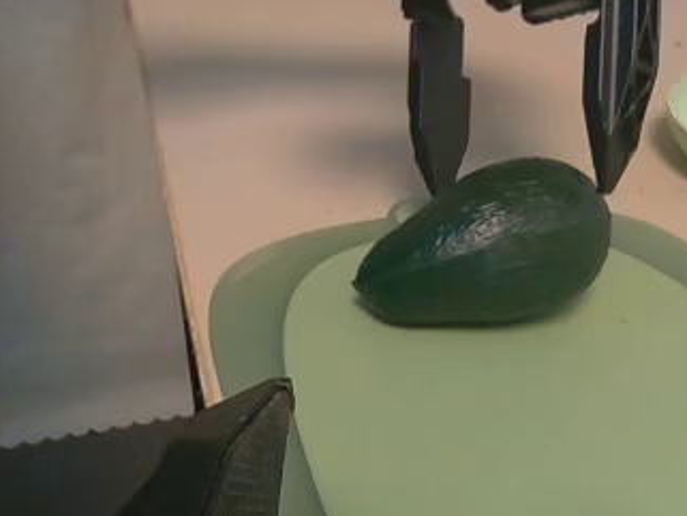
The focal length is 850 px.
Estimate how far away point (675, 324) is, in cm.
32.4
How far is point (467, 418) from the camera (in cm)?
26.7
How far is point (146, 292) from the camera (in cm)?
108.8
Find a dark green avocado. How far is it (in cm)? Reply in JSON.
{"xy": [501, 249], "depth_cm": 29.5}
